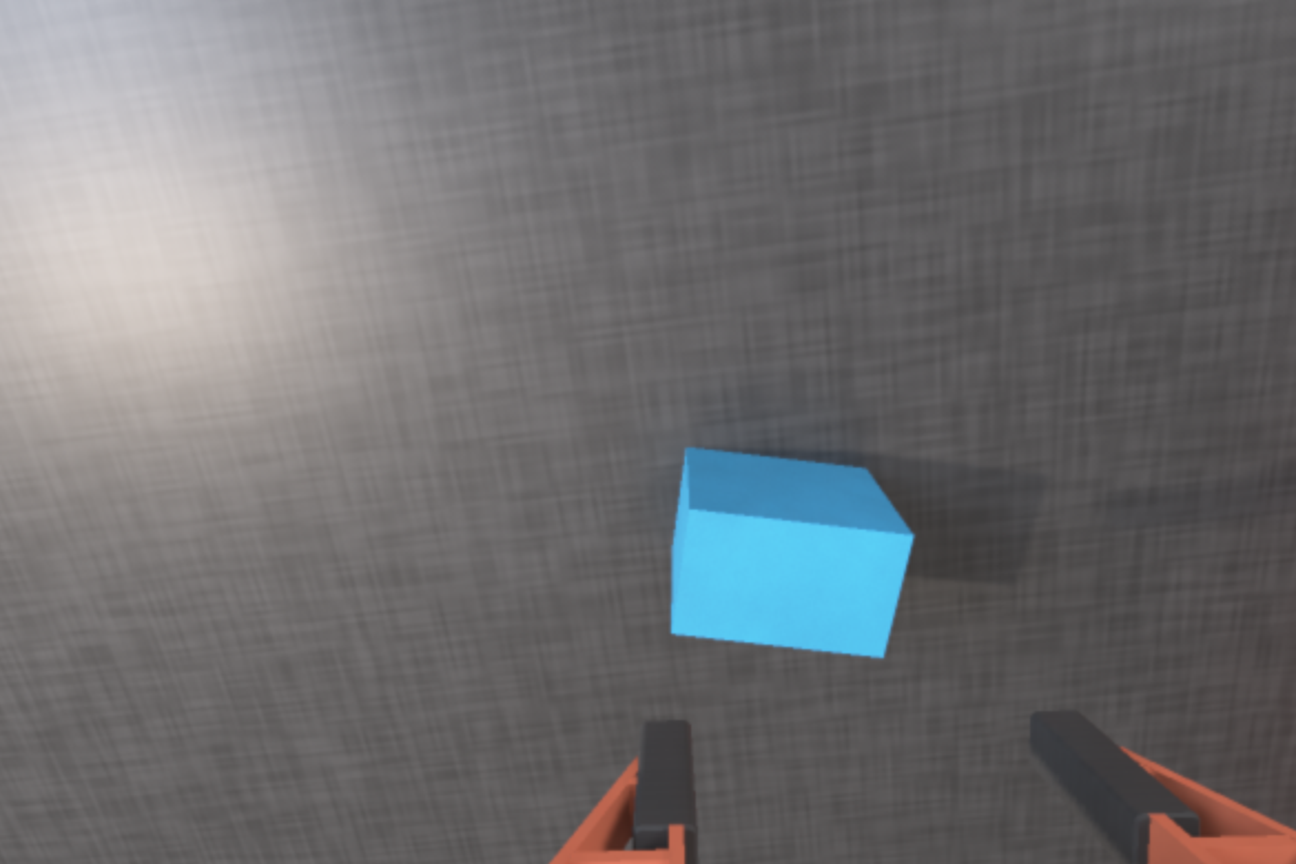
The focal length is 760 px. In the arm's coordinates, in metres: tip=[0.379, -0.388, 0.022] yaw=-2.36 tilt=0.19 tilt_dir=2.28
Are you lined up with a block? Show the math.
Block: at (785, 554)
Going straight down, the gripper lands at: (796, 557)
Error right in the image ≈ -0.004 m
Error up in the image ≈ 0.001 m
Image right, in the arm's axes = (cos(yaw), sin(yaw)) = (cos(-2.36), sin(-2.36)) = (-0.710, -0.704)
Image up, in the arm's axes = (-sin(yaw), cos(yaw)) = (0.704, -0.710)
Move = error right · image right + error up · image up = -0.004 · (-0.710, -0.704) + 0.001 · (0.704, -0.710) = (0.004, 0.002) m
Target = tip + move = (0.379, -0.388) + (0.004, 0.002) = (0.383, -0.386) m
Distance to move = √(0.004² + 0.002²) = 0.004 m
Lined up (within 0.02 m)? 0.004 < 0.02, so yes
